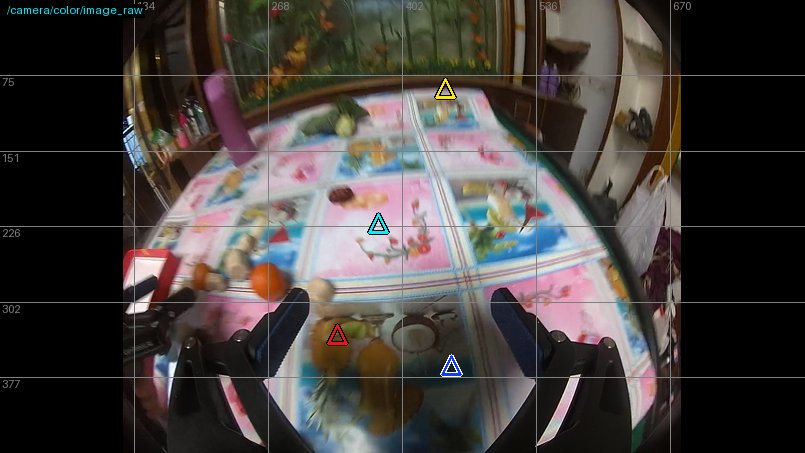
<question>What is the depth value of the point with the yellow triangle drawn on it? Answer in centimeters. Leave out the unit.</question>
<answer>98.9</answer>
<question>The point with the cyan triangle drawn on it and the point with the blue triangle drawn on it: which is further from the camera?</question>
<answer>point with the cyan triangle drawn on it</answer>
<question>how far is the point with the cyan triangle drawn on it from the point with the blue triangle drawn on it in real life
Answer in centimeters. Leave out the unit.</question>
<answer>14.9</answer>
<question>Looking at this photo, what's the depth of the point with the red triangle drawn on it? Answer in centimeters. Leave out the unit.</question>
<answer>14.3</answer>
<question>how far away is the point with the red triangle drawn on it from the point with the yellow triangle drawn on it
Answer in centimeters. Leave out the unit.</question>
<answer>124.9</answer>
